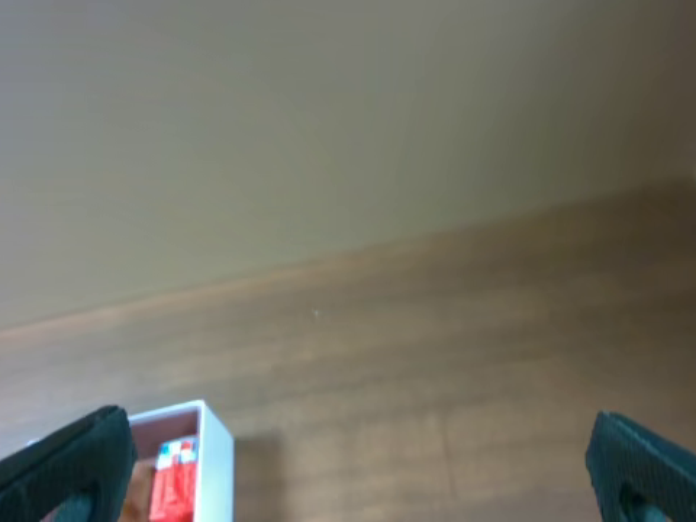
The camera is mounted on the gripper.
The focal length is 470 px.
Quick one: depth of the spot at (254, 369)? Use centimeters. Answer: 61.4 centimeters
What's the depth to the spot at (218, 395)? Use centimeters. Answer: 59.7 centimeters
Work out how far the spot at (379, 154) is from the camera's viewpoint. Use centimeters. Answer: 62.2 centimeters
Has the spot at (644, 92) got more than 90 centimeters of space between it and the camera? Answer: no
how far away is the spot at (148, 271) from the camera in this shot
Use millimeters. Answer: 722 millimeters
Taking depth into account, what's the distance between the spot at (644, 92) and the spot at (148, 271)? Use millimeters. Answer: 739 millimeters
